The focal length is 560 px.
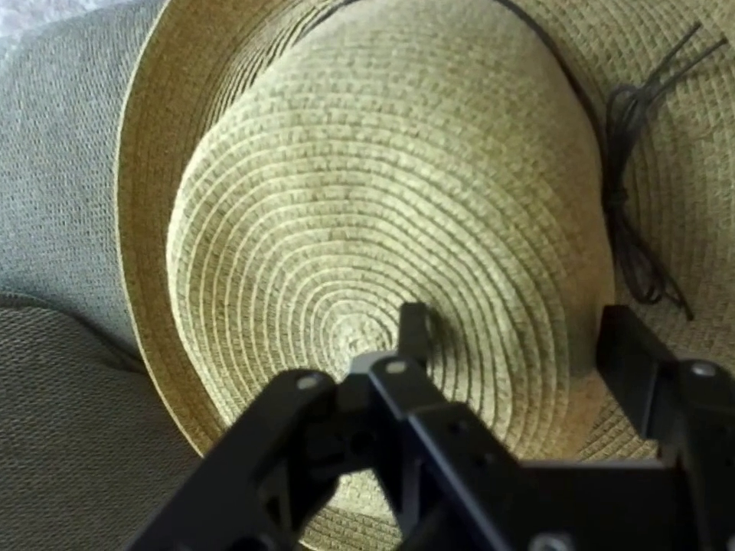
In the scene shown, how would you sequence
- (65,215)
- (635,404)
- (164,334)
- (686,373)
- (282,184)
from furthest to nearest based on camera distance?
(65,215)
(164,334)
(282,184)
(635,404)
(686,373)

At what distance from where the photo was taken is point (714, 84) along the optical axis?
8.03 inches

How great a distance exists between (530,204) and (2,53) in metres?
0.368

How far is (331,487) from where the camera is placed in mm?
121

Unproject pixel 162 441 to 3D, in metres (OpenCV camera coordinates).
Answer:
(-0.134, 0.110, 0.381)

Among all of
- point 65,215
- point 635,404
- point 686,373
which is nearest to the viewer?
point 686,373

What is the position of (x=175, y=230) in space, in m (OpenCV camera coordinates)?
(-0.062, -0.014, 0.186)

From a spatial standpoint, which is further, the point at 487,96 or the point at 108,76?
the point at 108,76

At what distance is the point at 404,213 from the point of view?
149 millimetres

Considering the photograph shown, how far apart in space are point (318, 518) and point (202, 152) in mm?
195

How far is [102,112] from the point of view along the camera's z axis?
0.315 metres

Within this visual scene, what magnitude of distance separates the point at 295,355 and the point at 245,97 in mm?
84

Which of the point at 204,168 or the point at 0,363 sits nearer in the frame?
the point at 204,168

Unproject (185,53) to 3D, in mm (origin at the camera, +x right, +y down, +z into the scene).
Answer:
(-85, -105, 273)

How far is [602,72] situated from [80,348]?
325 millimetres

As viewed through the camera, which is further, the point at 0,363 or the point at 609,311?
the point at 0,363

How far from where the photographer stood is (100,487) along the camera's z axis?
34.9 cm

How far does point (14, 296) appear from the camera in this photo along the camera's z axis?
0.342m

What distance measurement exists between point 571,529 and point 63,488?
0.343 meters

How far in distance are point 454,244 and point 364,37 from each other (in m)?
0.064

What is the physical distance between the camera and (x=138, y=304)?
11.28 inches

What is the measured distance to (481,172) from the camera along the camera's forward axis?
13.8cm

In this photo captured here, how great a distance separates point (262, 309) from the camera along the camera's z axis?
0.189 metres
